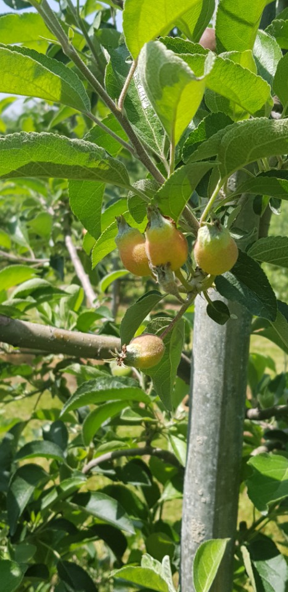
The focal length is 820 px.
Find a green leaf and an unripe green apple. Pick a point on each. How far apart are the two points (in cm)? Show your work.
Green leaf: at (133, 99), depth ≈ 44.5 cm
Unripe green apple: at (164, 241), depth ≈ 37.2 cm
Difference in the image plane ≈ 8.3 cm
Depth difference = 44.5 − 37.2 = 7.3 cm
Total distance = √(difference in the image plane² + depth difference²) = √(8.3² + 7.3²) = 11.1 cm
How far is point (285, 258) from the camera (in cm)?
43.3
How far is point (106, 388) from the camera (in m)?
0.587
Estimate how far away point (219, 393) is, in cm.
54.3
